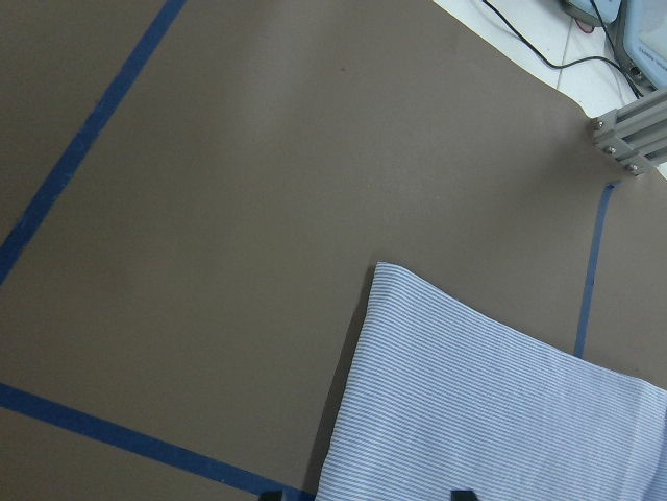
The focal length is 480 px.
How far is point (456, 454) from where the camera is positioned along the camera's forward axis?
1.059ft

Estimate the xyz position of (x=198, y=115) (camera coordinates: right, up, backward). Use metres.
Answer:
(-0.086, 0.087, -0.307)

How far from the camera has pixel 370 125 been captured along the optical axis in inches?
14.26

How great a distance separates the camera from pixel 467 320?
0.355 m

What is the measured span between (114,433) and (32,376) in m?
0.049

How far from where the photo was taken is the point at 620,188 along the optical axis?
47.2 cm

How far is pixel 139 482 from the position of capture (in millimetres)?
250

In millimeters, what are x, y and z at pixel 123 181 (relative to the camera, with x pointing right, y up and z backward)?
(-121, 42, -279)

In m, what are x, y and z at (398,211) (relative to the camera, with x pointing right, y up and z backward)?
(0.047, 0.031, -0.356)

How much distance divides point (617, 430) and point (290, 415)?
285 mm

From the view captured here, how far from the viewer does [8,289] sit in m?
0.244

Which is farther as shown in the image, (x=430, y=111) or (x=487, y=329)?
(x=430, y=111)

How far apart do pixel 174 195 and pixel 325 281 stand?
0.108m

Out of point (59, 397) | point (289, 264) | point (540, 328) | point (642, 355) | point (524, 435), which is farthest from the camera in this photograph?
point (642, 355)

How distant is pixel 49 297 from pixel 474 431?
27.5 cm

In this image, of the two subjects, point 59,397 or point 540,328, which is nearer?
point 59,397

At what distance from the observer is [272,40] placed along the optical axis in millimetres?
342

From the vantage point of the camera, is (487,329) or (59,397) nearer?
(59,397)

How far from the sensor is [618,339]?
1.396ft

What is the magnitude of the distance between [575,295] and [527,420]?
0.123 metres

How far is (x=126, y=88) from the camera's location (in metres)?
0.291

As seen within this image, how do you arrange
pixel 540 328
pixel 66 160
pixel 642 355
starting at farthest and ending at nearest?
1. pixel 642 355
2. pixel 540 328
3. pixel 66 160

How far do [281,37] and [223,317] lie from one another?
0.666ft
